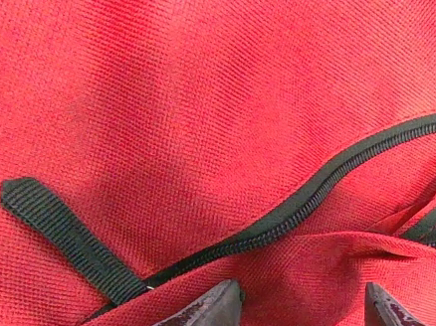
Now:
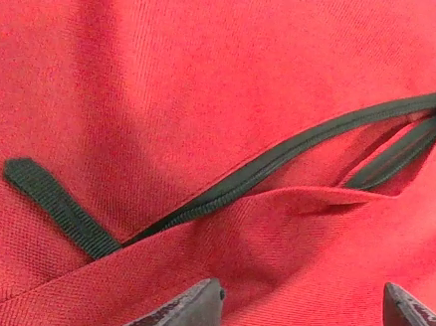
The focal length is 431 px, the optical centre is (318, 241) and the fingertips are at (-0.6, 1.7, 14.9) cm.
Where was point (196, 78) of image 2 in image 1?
[243, 80]
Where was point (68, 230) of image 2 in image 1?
[80, 265]
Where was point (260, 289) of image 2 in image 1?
out of view
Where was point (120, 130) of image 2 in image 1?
[146, 143]
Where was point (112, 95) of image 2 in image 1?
[137, 97]
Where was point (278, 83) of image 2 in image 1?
[337, 84]
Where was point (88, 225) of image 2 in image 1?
[103, 258]
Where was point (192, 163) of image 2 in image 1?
[235, 183]
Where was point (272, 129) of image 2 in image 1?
[329, 137]
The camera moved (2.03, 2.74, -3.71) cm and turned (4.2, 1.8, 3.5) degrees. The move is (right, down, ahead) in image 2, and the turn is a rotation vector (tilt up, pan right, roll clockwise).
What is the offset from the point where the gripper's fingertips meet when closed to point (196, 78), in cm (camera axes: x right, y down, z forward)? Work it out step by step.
In image 1: (243, 80)
Lens distortion: small
Corrected for the turn = (243, 80) rotated by (-4.2, -1.8, -3.5) degrees = (222, 119)
Shift in y = 119 - 78 = 41 px
Pixels from centre = 119 - 241 = -122 px
Depth = (focal length * move down - pixels from centre * move ahead) / shift = (431 * 2.74 - (-122) * (-3.71)) / 41 = (1180.94 - 452.62) / 41 = 728.32 / 41 = 17.8 cm
Right of the camera = (x - centre x) * depth / focal length = (196 - 318) * 17.8 / 431 = -5.0 cm
Down from the camera = (y - centre y) * depth / focal length = (78 - 241) * 17.8 / 431 = -6.7 cm
From the fingertips = (right, down, depth) - fingertips = (-5.0, -6.7, 17.8) - (-0.6, 1.7, 14.9) = (-4.4, -8.4, 2.9) cm
If I closed now, would that point be between the fingertips? no
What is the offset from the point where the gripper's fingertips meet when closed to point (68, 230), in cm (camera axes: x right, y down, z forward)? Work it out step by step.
In image 1: (80, 265)
Lens distortion: small
Corrected for the turn = (80, 265) rotated by (-4.2, -1.8, -3.5) degrees = (63, 313)
Shift in y = 313 - 230 = 83 px
Pixels from centre = 313 - 241 = 72 px
Depth = (focal length * move down - pixels from centre * move ahead) / shift = (431 * 2.74 - 72 * (-3.71)) / 83 = (1180.94 - (-267.12)) / 83 = 1448.06 / 83 = 17.4 cm
Right of the camera ~ -10.2 cm
Down from the camera ~ -0.5 cm
From the fingertips = (right, down, depth) - fingertips = (-10.2, -0.5, 17.4) - (-0.6, 1.7, 14.9) = (-9.6, -2.2, 2.5) cm
If I closed now, would that point be between the fingertips? no
